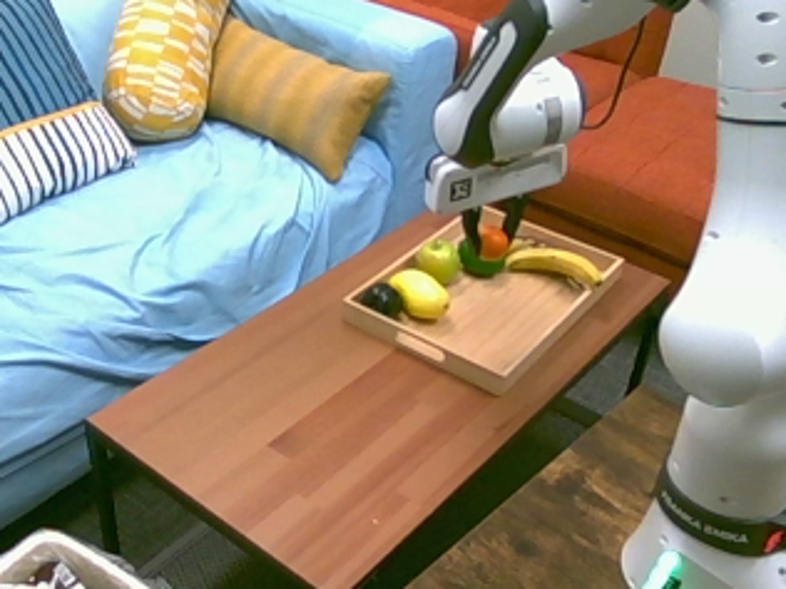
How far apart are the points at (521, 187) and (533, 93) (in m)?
0.228
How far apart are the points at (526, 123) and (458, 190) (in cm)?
19.2
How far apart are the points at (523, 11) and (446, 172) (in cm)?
32.2
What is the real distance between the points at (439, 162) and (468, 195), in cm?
6.6
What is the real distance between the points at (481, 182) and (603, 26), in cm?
36.8
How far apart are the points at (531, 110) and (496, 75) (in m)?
0.101
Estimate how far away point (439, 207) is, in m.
1.308
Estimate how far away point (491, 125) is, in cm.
109.8
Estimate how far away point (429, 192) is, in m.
1.317
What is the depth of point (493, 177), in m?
1.312
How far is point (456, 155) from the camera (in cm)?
114.1
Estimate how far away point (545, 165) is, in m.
1.329
